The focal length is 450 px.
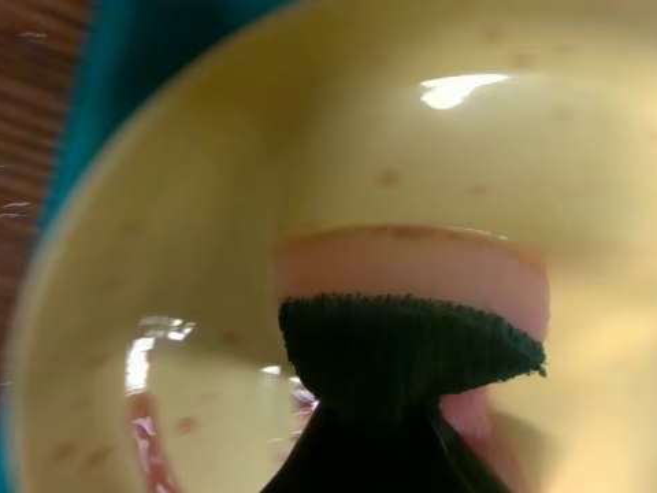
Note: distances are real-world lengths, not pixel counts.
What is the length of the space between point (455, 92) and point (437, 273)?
1.42 inches

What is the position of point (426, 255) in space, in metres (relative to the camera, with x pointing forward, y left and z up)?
(0.091, -0.020, -0.002)

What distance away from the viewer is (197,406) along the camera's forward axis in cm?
10.4

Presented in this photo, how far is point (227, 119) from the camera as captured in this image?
83 millimetres

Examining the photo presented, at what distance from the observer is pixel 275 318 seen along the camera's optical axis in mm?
98

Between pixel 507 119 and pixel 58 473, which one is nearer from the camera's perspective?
pixel 507 119

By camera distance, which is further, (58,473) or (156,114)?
(58,473)

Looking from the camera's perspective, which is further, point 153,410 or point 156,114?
point 153,410

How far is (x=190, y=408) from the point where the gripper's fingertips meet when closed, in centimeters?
4.0

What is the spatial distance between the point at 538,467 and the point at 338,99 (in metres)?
0.104

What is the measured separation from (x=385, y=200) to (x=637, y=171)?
0.051 m

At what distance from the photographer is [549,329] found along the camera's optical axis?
98mm

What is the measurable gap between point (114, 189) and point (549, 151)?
0.083m

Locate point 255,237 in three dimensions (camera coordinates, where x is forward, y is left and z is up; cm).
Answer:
(9.2, 1.5, 0.2)

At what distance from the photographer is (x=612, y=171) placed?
0.275 ft

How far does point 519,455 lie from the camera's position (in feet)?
0.359

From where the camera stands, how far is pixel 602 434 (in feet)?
0.347

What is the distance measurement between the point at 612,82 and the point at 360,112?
0.047 metres

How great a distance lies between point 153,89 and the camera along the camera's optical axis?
84 mm

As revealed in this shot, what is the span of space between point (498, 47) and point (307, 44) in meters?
0.034

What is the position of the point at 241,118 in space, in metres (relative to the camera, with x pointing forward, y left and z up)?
(0.083, 0.016, 0.023)

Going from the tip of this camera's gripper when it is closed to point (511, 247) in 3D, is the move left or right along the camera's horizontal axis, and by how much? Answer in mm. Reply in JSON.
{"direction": "right", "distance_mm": 31}

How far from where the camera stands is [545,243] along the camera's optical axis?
91 mm

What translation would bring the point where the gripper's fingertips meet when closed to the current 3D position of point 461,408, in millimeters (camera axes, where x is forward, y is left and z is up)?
(10, -25, -5)
